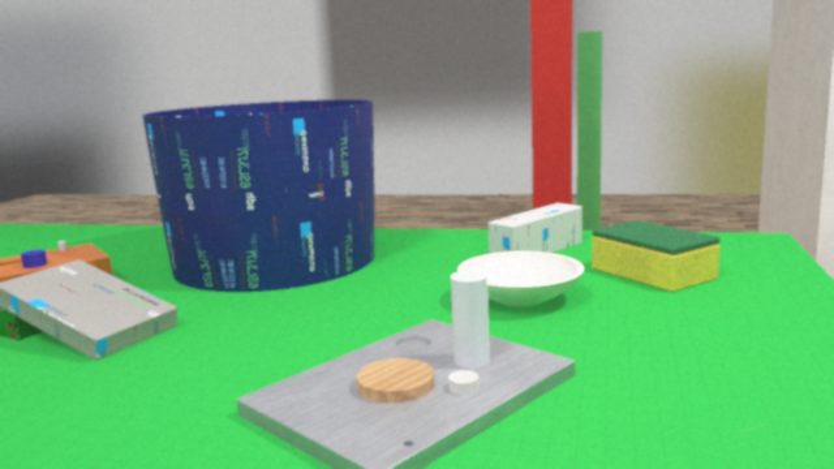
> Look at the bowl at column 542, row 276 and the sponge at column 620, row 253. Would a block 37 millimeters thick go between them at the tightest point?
yes
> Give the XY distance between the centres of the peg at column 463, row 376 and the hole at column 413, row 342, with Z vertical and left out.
roughly 83 millimeters
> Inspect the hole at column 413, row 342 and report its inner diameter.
roughly 25 millimeters
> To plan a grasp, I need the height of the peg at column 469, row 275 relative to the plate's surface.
roughly 58 millimeters
